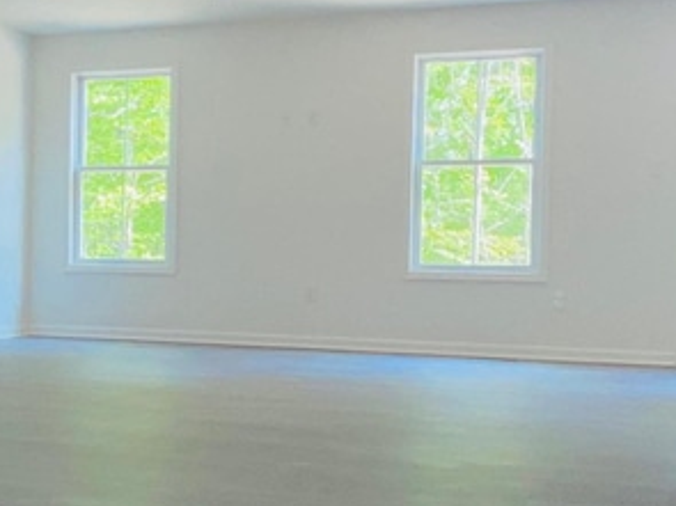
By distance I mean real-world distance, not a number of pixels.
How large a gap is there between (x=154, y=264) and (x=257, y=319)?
3.46ft

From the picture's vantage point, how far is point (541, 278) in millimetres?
7297

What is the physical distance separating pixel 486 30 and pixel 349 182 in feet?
5.12

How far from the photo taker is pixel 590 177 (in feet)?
23.7

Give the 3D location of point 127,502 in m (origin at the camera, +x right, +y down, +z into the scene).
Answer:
(-0.53, 0.63, 2.26)

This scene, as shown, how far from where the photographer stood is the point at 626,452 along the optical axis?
3309 mm

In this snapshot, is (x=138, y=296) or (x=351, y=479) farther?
(x=138, y=296)

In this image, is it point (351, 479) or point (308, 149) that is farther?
point (308, 149)

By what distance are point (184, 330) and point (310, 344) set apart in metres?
1.12

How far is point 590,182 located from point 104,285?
13.5ft

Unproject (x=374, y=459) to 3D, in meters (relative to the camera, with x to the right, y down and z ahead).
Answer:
(0.11, 0.67, 2.99)

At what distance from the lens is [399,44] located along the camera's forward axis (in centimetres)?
749

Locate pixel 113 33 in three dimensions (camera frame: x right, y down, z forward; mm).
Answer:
(-1985, -1937, 7969)

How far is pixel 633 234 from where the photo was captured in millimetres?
7160

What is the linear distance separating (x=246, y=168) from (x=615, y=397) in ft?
12.5

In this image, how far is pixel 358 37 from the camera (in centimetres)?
757

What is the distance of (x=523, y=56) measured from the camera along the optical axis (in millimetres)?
7373

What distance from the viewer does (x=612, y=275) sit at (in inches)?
283

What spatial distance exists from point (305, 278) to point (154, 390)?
3.20 metres

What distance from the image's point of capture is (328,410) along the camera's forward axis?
404 centimetres
